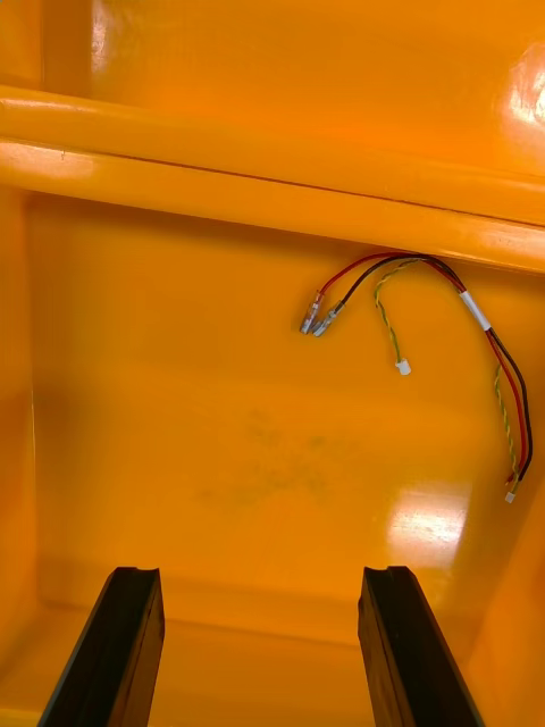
Question: Looking at this photo, is point x=250, y=212 or point x=375, y=122 farther from where the picture was taken?
Answer: point x=375, y=122

Question: Depth-wise, how much farther is point x=194, y=625 than point x=394, y=40?
Answer: 11.5 centimeters

Question: From the camera, how far is point x=340, y=175?
Answer: 14.9 centimeters

Question: How far away from the viewer does point x=208, y=573 sit?
Answer: 29.0 centimeters

Question: What distance is point x=350, y=379 from the camera at?
Answer: 24.3 centimeters

Question: how far away is point x=250, y=212 from point x=375, y=122
Answer: 9.1 centimeters

